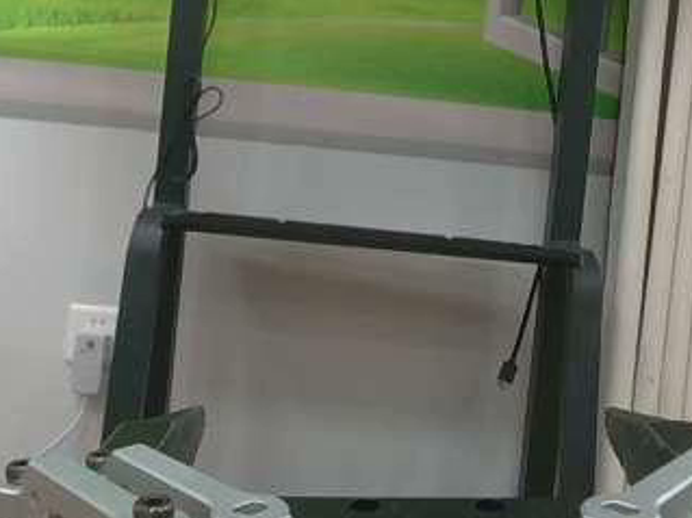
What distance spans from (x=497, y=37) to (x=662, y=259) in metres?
0.388

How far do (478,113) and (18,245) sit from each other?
67.8 cm

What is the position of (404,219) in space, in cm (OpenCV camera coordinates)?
(8.3, -5.6, 121.9)

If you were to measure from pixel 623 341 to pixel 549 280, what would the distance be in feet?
0.409

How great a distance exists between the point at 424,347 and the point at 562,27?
0.506 meters

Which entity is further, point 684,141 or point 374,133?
point 374,133

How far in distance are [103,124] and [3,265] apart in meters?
0.243

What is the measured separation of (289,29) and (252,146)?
17.4cm

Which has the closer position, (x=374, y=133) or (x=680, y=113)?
(x=680, y=113)

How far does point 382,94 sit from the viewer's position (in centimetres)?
120.5

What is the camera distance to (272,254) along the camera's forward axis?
121.4cm

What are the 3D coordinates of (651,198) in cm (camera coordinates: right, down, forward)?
(40.3, -8.0, 111.2)

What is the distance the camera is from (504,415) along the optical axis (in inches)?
49.42

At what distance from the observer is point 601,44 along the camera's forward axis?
43.57 inches

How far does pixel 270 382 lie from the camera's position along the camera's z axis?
48.70 inches

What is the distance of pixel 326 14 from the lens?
1.193 m

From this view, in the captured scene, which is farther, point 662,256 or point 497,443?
point 497,443

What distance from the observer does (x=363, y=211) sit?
121.9 cm

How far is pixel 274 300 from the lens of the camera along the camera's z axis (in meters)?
1.227

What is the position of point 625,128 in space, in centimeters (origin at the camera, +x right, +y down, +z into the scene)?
(38.0, -17.7, 114.4)

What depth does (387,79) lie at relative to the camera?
1.203 metres
